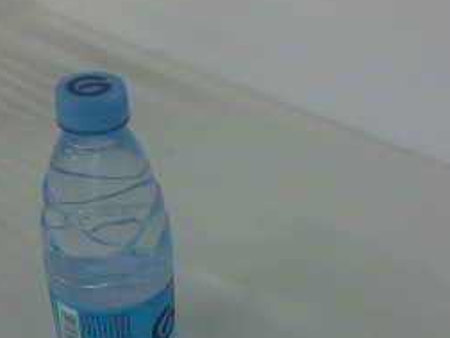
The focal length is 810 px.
the bottle at 108,238 depth	0.374 metres
line length the bottle at 108,238 to the blue cap at 91,93	0.066 metres
the blue cap at 91,93 breadth	0.030 metres
